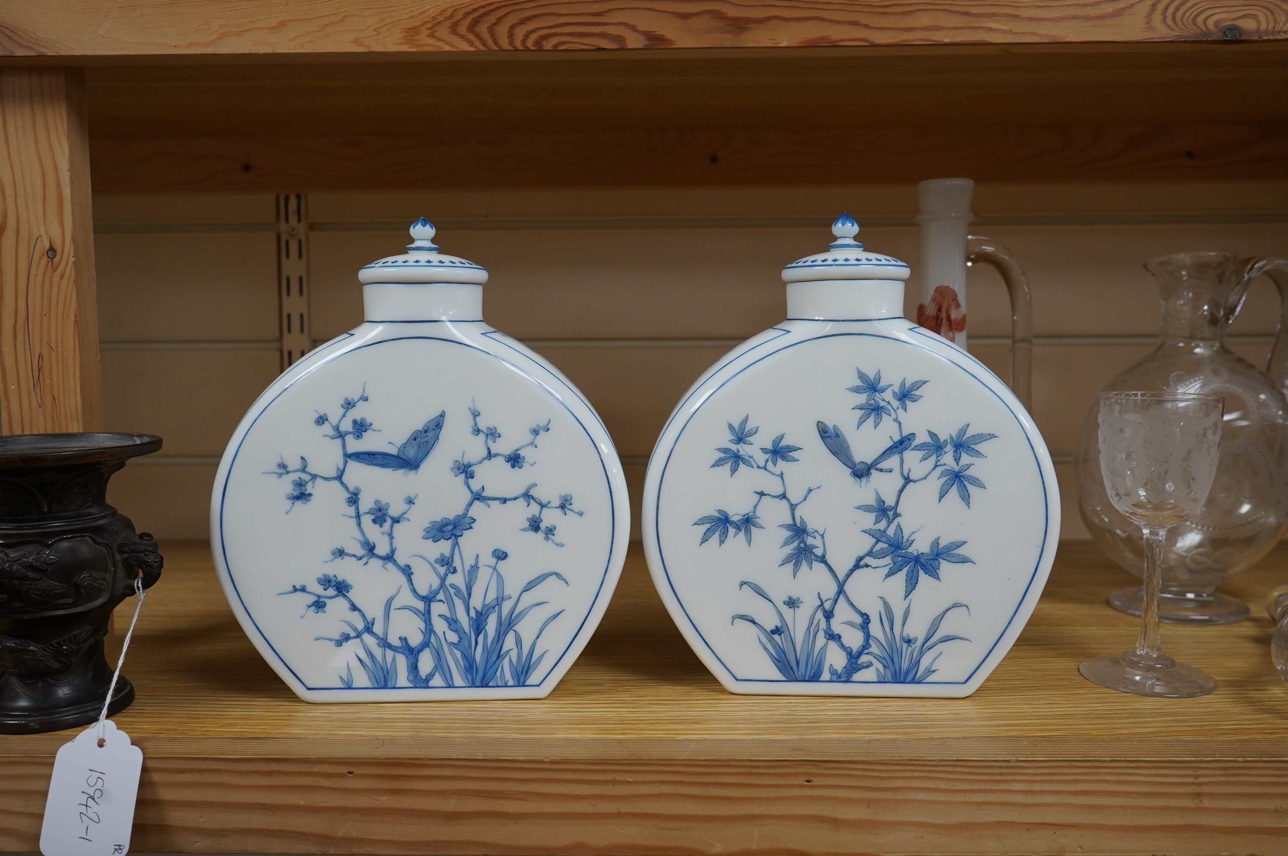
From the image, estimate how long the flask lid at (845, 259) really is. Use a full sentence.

At full length, the flask lid at (845, 259) measures close to 6.0 cm.

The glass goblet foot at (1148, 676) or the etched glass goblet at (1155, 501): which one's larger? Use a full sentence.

Between the glass goblet foot at (1148, 676) and the etched glass goblet at (1155, 501), the one that would be longer end to end is the etched glass goblet.

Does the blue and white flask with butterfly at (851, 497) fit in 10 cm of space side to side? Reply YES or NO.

NO

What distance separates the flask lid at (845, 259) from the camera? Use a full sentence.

By my estimate, the flask lid at (845, 259) is 59.8 cm from the camera.

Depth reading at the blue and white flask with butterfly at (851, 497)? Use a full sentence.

Relative to the camera, the blue and white flask with butterfly at (851, 497) sits at a depth of 59.7 cm.

